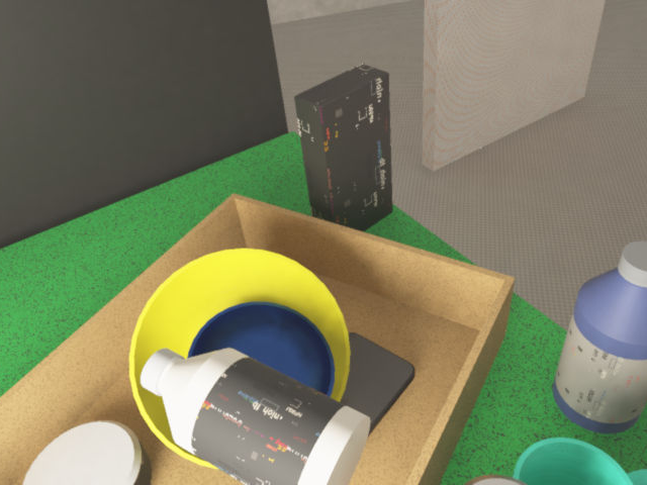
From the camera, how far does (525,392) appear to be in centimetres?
46.2

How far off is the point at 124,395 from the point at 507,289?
1.129ft

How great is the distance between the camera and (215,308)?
0.479 meters

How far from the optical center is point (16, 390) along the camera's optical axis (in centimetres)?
42.7

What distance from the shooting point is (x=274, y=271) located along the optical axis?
465 mm

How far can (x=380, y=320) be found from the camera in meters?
0.534

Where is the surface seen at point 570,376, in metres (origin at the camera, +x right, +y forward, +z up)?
(0.187, 0.417, -0.101)

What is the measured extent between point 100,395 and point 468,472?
0.320m

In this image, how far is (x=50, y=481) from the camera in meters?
0.408

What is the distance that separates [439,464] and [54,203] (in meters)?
0.592

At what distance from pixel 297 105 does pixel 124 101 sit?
11.74 inches

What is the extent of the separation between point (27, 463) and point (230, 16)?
1.849 feet

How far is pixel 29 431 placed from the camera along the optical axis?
447mm

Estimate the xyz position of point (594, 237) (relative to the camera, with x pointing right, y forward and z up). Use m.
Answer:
(0.731, 1.480, 0.012)

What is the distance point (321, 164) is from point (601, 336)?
11.75 inches

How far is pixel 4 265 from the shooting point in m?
0.663

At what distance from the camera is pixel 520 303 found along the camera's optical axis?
1.758ft

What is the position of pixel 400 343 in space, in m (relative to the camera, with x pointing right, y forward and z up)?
(0.071, 0.512, -0.093)

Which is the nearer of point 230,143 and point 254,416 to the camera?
point 254,416

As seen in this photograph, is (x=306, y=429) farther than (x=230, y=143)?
No
